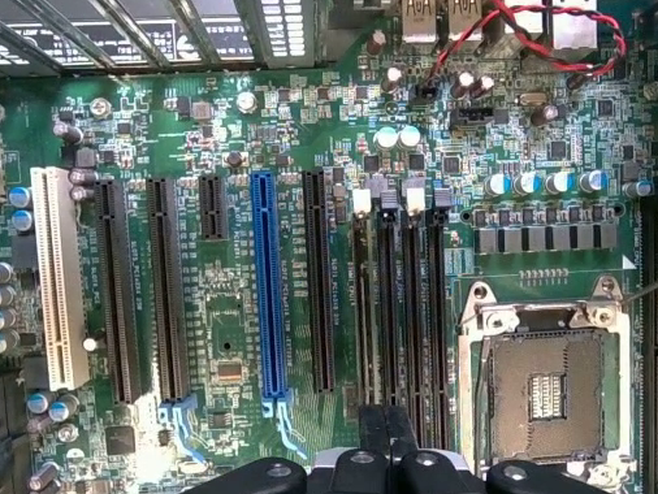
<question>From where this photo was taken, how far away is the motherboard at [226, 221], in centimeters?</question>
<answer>21.2 centimeters</answer>
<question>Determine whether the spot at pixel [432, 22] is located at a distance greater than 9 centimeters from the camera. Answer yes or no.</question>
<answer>yes</answer>
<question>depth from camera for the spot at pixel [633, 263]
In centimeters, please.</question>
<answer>21.9 centimeters</answer>
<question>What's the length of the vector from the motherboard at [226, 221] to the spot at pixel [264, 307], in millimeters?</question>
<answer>39 millimeters</answer>
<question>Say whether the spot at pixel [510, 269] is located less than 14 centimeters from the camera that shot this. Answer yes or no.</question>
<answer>no</answer>
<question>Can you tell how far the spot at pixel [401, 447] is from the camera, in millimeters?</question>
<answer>124 millimeters</answer>
